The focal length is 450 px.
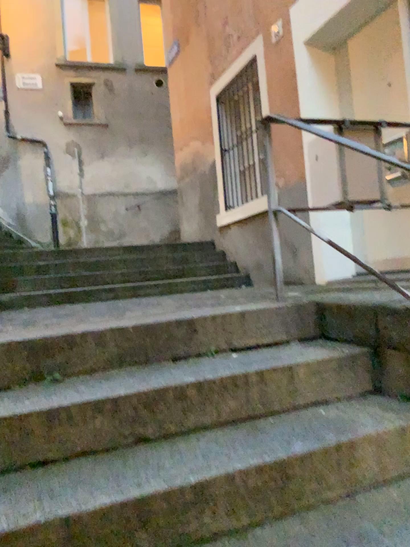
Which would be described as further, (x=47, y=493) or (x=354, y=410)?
(x=354, y=410)

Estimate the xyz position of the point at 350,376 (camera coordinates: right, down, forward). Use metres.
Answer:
(0.55, 0.41, 1.72)

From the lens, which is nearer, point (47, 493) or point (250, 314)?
point (47, 493)

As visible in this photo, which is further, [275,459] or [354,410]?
[354,410]

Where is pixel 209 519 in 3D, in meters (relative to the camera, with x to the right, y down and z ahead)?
(0.01, 0.64, 1.16)

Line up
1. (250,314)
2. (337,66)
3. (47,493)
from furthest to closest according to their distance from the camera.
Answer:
(337,66) → (250,314) → (47,493)

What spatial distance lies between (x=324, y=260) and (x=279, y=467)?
2.60 metres

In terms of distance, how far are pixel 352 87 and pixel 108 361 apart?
3.27 metres

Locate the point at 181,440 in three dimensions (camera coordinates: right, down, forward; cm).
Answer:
(-7, 55, 145)

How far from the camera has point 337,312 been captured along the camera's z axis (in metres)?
1.98

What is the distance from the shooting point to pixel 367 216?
365 cm

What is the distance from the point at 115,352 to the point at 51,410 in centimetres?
39

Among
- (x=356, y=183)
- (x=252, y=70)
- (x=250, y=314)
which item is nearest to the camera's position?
(x=250, y=314)

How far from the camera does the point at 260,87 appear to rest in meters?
4.53

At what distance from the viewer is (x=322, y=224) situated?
378 cm

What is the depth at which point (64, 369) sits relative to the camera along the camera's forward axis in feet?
5.37

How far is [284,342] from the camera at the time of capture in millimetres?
1994

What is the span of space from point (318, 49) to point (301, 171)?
104 centimetres

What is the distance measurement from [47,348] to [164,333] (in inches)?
17.2

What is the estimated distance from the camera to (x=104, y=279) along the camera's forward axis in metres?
4.83

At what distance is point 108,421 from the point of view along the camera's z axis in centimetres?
138

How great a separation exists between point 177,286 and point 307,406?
126 inches

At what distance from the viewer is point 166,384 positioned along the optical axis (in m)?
1.54
